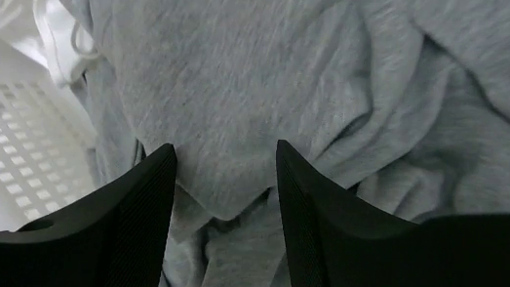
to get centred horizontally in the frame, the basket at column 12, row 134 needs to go right.
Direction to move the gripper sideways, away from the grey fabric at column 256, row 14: left.
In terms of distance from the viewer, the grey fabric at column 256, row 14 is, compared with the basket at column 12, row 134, closer.
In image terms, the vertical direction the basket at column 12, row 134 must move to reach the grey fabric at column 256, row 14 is up.
